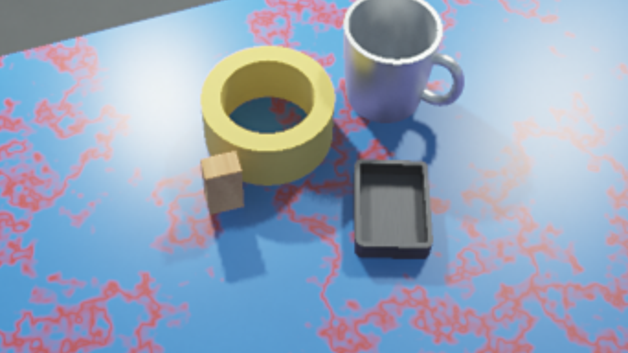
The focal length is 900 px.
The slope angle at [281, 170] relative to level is 90°.
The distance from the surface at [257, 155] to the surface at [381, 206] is 107 millimeters.
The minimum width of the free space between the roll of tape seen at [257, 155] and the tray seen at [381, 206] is 29 millimeters.
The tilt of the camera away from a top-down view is 34°.
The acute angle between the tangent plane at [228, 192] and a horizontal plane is 90°.
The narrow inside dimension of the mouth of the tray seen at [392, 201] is 51 millimeters.
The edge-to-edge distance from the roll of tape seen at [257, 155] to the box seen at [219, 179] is 6 millimeters.
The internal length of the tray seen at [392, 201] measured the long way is 72 millimeters.
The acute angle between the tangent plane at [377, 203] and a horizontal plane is 0°.
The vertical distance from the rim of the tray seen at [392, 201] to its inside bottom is 15 millimeters.
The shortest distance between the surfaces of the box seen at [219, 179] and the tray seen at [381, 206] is 87 millimeters.
